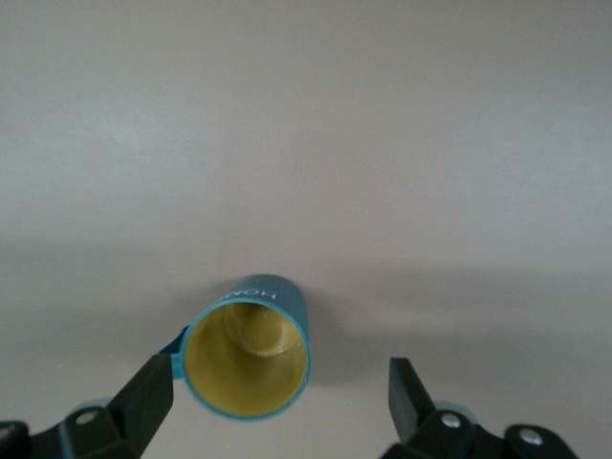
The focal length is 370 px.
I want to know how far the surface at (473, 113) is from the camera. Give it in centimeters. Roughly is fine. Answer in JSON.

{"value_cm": 31}

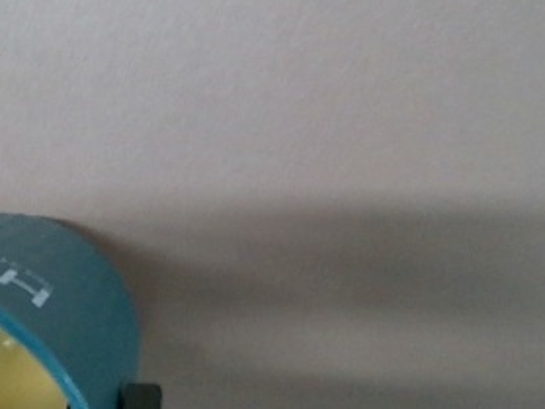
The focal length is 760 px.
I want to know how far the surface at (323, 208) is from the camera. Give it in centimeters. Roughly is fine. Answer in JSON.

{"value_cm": 22}

